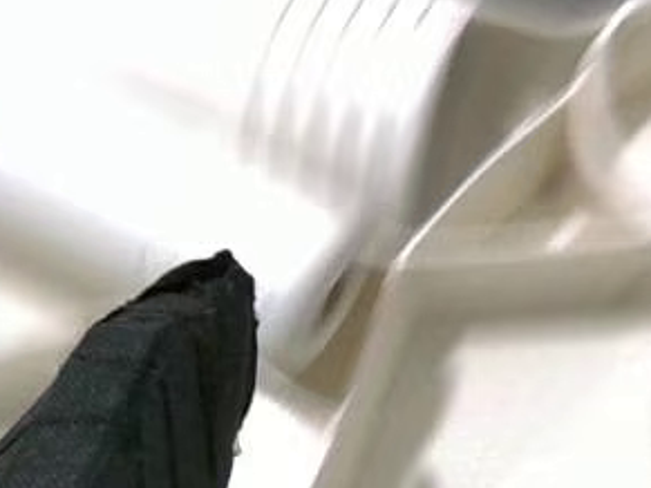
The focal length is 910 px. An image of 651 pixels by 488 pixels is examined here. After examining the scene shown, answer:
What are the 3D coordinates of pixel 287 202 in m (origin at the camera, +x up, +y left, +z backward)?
(0.007, 0.006, -0.155)

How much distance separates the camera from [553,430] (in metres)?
0.15

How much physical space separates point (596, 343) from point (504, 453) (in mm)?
25

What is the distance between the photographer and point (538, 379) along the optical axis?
154mm

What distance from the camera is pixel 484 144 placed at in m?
0.17

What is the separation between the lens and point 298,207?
0.15m

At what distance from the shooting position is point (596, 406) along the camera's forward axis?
15.0 cm

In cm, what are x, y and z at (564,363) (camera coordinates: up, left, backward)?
(-2.1, -4.2, -15.4)

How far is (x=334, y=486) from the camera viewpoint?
15.1 cm

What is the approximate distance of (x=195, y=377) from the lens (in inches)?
3.45

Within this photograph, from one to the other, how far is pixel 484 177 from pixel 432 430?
0.04 metres

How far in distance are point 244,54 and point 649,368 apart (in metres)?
0.09

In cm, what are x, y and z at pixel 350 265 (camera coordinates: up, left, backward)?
(-0.4, -0.4, -15.7)

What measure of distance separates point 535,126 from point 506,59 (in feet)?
0.05

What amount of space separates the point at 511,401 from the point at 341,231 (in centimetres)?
4.1

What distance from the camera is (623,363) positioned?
152mm

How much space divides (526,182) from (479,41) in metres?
0.03

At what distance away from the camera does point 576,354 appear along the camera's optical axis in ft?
0.51
